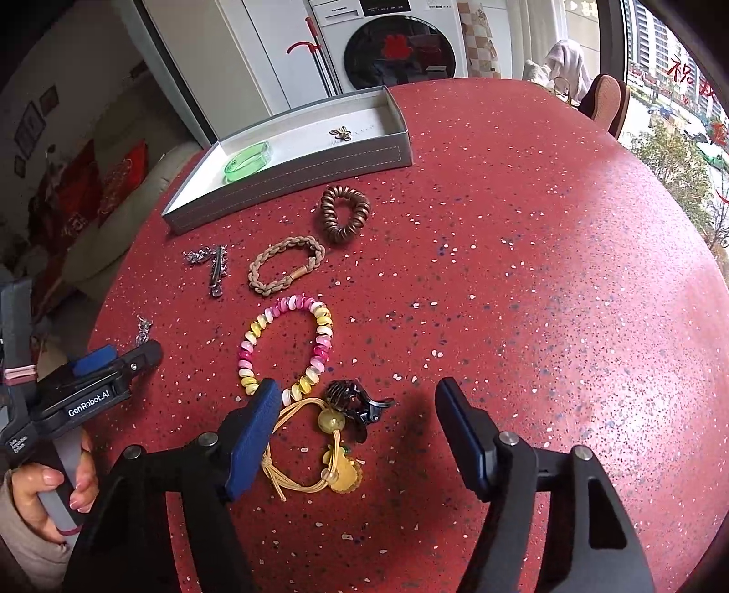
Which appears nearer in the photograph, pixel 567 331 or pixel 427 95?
pixel 567 331

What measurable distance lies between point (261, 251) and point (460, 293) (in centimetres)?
16.2

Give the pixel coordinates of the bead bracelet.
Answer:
(284,342)

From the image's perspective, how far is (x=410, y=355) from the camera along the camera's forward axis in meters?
0.147

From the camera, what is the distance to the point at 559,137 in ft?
0.720

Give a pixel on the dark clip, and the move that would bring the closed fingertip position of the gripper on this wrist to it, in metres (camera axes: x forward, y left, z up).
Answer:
(352, 401), offset (-0.003, 0.003, -0.005)

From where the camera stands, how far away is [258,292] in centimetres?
20.0

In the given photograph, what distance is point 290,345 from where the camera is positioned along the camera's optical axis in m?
0.170

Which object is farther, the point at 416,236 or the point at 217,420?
the point at 416,236

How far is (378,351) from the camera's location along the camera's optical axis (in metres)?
0.153

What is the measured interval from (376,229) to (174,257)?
23.6cm

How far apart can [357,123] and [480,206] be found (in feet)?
0.763

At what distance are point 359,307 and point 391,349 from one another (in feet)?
0.113

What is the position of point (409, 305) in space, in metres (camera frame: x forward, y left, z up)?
(0.163, -0.031, 0.004)

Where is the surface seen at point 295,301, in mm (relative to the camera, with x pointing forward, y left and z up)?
(178, 40, 6)

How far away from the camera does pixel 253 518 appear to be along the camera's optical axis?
117mm

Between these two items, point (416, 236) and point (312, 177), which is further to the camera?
point (312, 177)

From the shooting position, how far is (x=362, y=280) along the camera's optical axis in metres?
0.181

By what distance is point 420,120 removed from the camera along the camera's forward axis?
0.962ft

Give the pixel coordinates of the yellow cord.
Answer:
(314, 452)
